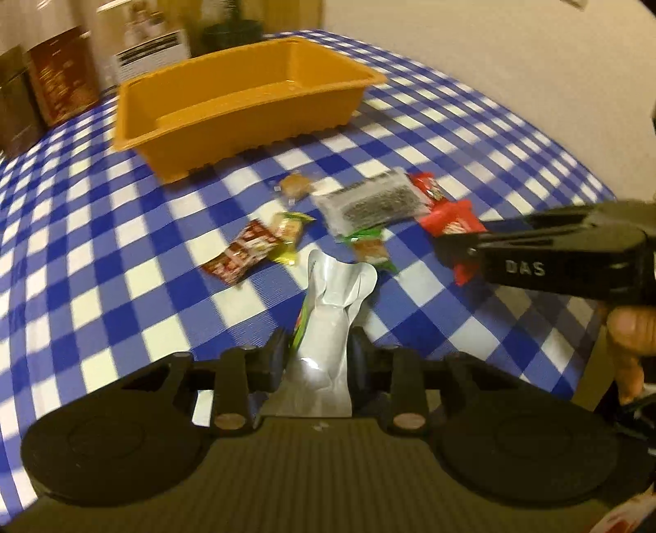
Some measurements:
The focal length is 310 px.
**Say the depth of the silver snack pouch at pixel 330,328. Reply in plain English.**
Depth: 148 mm.

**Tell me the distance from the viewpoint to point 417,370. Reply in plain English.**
I'd estimate 82 mm.

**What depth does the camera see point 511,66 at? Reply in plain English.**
I'd estimate 365 mm.

